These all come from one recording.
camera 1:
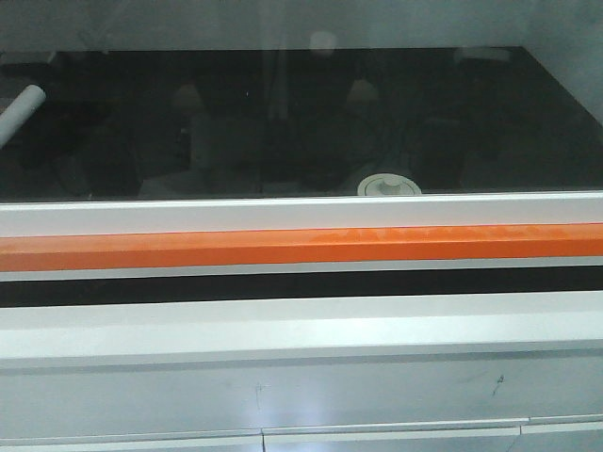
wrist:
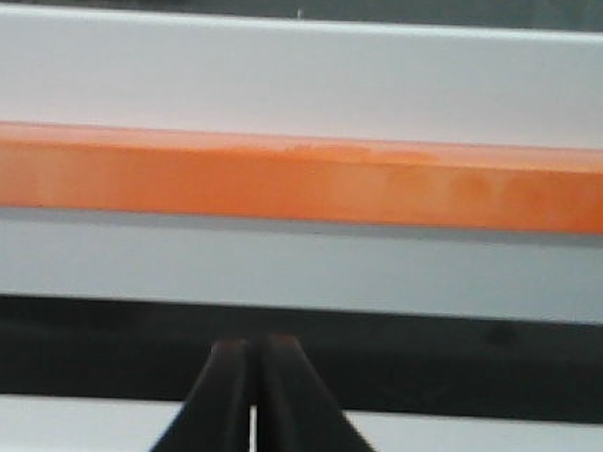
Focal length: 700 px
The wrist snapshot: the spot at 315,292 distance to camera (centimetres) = 24.3
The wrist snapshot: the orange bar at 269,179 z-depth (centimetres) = 21.7
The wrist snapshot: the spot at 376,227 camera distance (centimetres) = 23.2
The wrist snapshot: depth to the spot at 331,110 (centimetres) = 23.2
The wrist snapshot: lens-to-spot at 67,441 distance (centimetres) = 24.3
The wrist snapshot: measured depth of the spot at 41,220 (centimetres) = 22.5
